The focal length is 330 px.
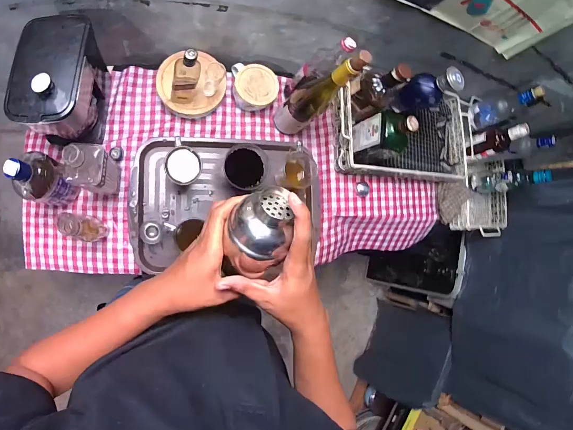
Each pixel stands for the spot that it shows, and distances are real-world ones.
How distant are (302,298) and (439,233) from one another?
0.918 m

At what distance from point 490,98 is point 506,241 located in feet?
1.537

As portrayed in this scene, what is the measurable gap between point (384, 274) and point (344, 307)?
11.61 inches

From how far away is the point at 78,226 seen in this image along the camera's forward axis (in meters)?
0.471

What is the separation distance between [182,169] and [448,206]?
2.327ft

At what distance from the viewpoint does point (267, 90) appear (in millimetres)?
690

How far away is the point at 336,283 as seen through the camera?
1.588m

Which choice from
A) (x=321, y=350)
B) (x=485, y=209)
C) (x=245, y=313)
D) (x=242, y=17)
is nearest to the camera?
(x=321, y=350)

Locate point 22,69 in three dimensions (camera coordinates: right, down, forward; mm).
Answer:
(-422, -236, 356)

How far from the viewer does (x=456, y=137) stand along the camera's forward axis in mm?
855

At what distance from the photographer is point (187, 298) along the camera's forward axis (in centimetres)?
32.6

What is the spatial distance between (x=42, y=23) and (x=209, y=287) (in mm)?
521

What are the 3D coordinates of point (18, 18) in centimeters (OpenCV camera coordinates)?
(-51.0, -38.3, 37.9)

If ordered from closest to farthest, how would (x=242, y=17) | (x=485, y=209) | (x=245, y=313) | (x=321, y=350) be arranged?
1. (x=321, y=350)
2. (x=245, y=313)
3. (x=242, y=17)
4. (x=485, y=209)

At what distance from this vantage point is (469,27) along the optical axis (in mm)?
509

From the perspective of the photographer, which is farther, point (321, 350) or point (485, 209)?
point (485, 209)

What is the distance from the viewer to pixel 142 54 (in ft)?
2.071

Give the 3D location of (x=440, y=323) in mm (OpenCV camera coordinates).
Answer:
(673, 465, 1232)

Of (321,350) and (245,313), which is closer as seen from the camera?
(321,350)

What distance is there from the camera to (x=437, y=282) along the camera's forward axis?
1.156 meters

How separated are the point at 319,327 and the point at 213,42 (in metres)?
0.596

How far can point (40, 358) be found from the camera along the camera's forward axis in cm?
27.6
